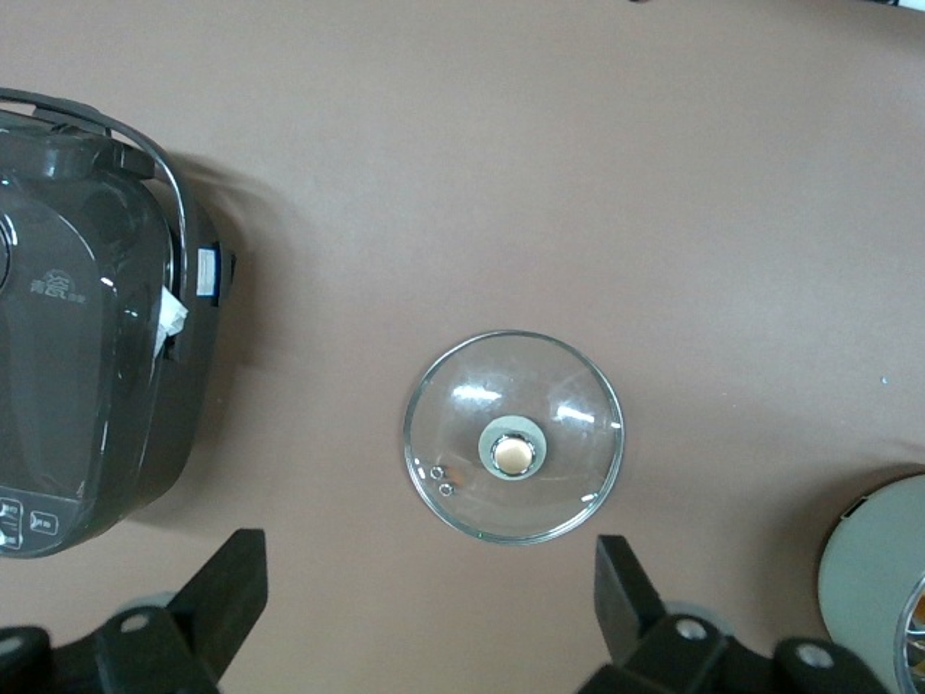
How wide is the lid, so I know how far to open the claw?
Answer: Something like 24.1cm.
